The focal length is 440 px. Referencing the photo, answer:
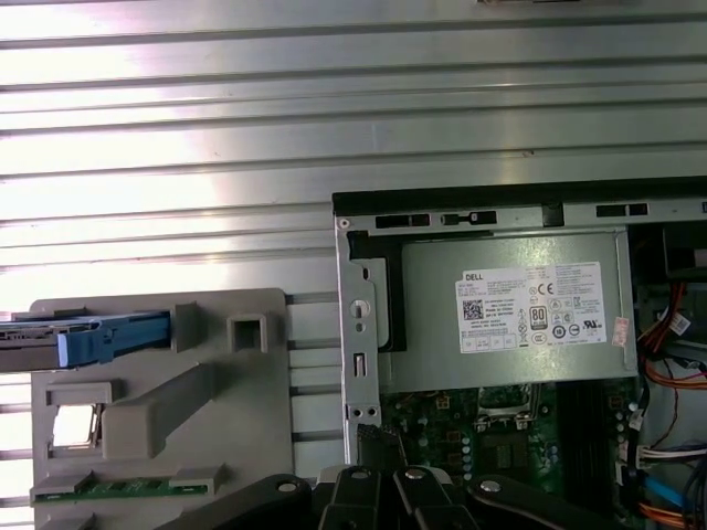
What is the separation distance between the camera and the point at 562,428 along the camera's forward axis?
361 mm

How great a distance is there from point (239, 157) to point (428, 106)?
17.3 cm

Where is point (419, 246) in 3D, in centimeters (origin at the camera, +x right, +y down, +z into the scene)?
(3.4, -1.2, 22.4)

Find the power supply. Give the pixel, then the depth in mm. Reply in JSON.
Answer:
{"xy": [519, 309], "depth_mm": 225}

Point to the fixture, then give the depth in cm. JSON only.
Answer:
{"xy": [242, 420], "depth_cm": 36.9}

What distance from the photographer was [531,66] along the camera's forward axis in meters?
0.391

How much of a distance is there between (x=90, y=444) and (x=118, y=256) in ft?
0.514

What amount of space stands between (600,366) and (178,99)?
380 mm

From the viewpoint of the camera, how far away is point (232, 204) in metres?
0.381

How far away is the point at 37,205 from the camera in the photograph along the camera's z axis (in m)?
0.378

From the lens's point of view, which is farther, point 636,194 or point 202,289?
point 202,289

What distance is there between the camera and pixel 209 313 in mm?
373

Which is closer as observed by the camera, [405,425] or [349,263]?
[349,263]

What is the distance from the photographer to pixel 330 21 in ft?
1.266

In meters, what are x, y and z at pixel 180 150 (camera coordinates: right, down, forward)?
(-0.152, -0.104, 0.381)

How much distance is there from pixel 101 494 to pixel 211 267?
19.9 centimetres

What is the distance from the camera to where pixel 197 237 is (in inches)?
14.94

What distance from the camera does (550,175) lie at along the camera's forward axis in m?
0.388
